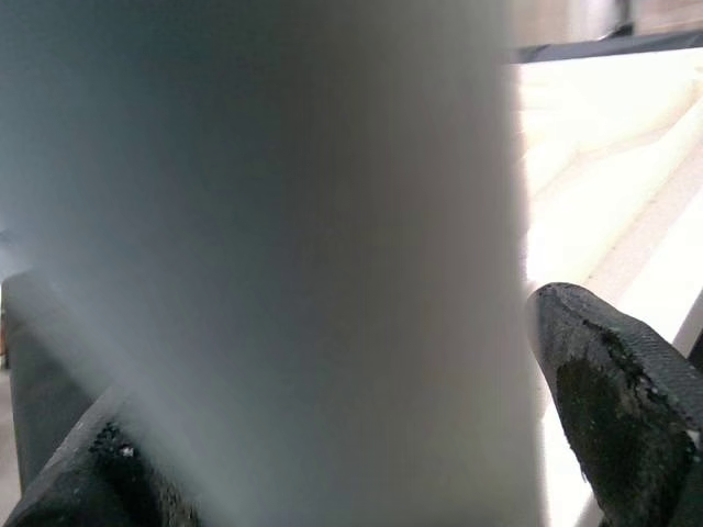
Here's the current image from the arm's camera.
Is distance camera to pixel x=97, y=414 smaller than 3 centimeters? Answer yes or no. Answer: No.
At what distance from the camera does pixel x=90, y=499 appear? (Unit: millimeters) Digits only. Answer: 58
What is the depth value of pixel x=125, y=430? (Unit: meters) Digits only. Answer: 0.062
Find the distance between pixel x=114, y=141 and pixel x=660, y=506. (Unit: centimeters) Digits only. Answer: 9.4
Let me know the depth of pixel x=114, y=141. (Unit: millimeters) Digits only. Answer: 68
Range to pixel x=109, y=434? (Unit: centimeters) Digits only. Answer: 6.2
